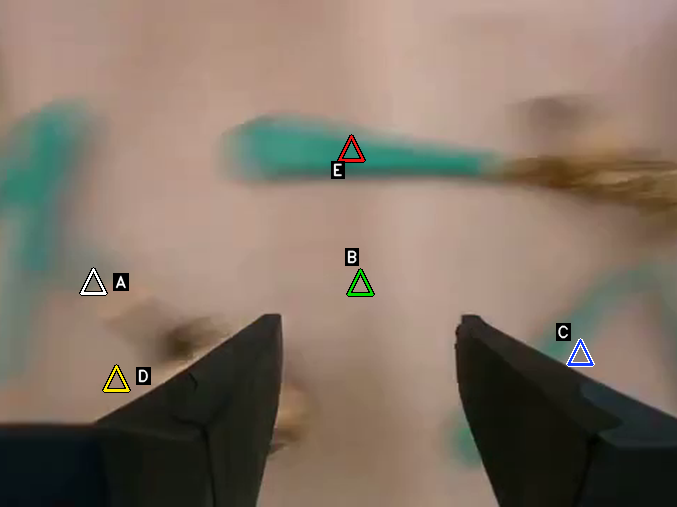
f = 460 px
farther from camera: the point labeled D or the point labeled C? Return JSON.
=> {"estimate": "point labeled C"}
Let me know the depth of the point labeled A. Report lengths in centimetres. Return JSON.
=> {"estimate_cm": 14.2}
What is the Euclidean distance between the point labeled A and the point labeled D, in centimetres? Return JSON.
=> {"estimate_cm": 3.2}
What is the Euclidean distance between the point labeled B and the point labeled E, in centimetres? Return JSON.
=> {"estimate_cm": 4.9}
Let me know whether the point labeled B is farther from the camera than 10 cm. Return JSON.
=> {"estimate": true}
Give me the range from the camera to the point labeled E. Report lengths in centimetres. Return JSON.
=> {"estimate_cm": 16.6}
